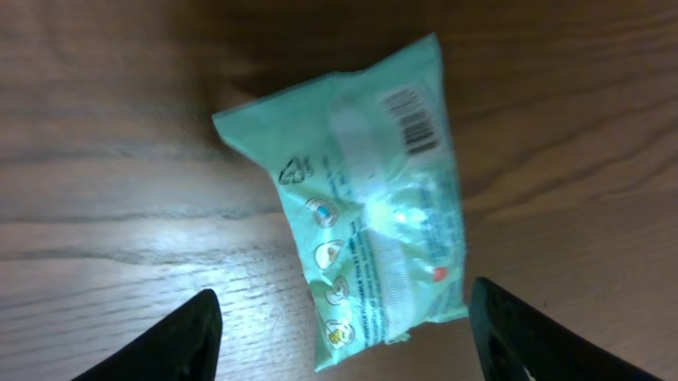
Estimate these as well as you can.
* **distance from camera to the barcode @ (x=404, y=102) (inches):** 5
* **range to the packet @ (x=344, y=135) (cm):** 12
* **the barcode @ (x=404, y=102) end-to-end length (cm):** 2
